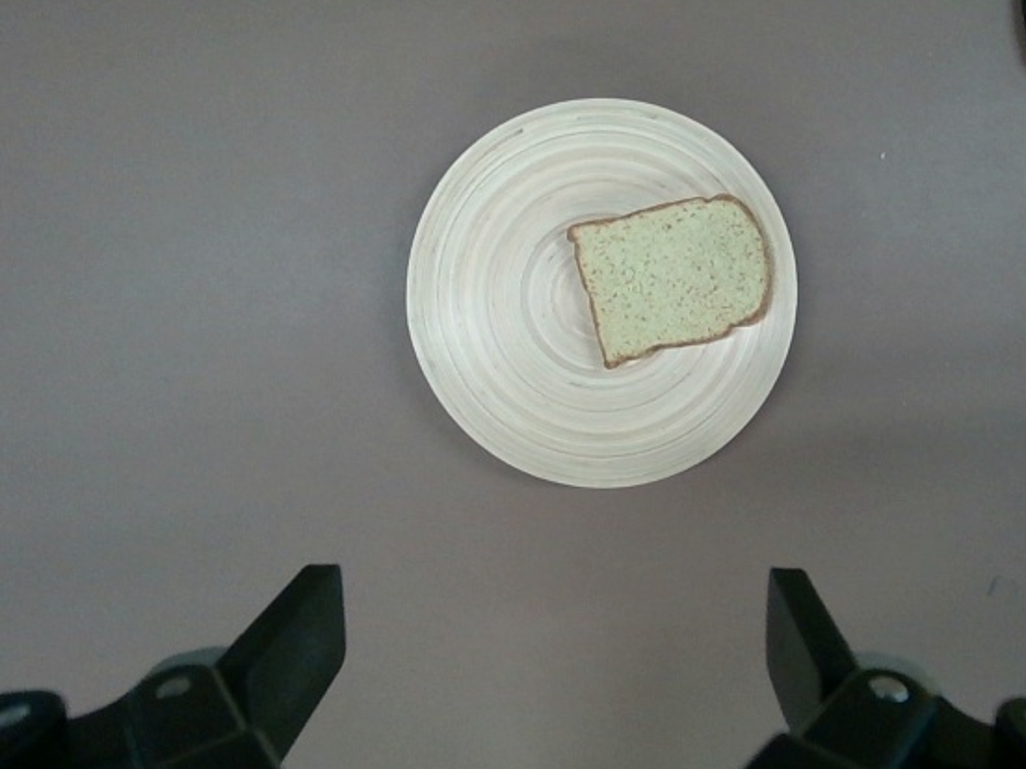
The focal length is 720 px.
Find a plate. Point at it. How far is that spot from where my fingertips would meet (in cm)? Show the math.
Where the fingertips would meet: pixel (555, 610), depth ≈ 16.4 cm
Plate: pixel (502, 329), depth ≈ 58.0 cm
Forward = object depth - fingertip depth = 58.0 - 16.4 = 41.6 cm
Right of the fingertips ≈ -6.8 cm
Down from the fingertips ≈ -6.9 cm
Total distance = √(forward² + right² + down²) = √(41.6² + (-6.8)² + (-6.9)²) = 42.7 cm
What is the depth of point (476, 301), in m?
0.57
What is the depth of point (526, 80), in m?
0.59
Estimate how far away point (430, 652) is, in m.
0.61
